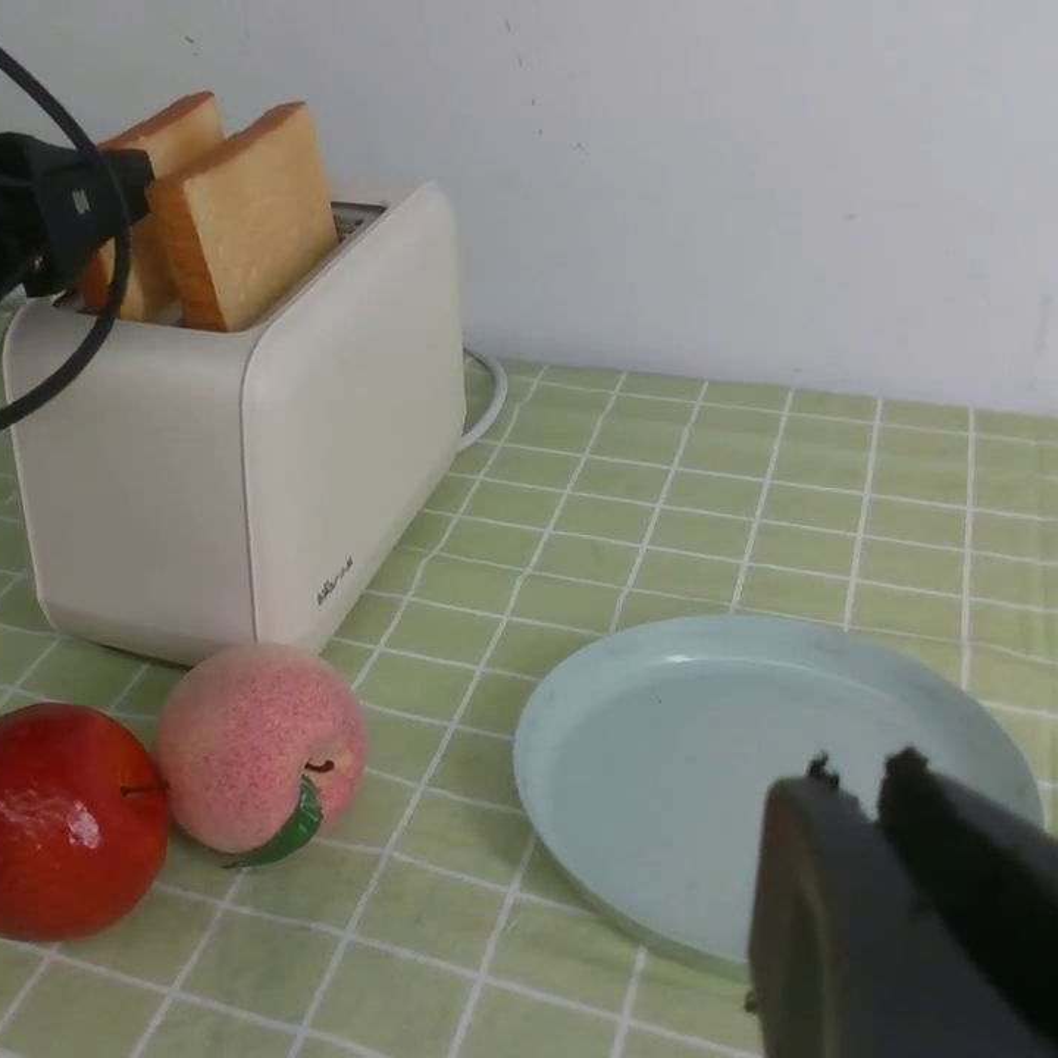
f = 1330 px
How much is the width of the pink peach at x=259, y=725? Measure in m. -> roughly 0.076m
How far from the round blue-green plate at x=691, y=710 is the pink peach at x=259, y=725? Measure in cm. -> roughly 19.4cm
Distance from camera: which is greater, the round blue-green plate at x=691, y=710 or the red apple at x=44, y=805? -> the round blue-green plate
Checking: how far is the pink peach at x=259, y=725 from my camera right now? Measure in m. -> roughly 0.462m
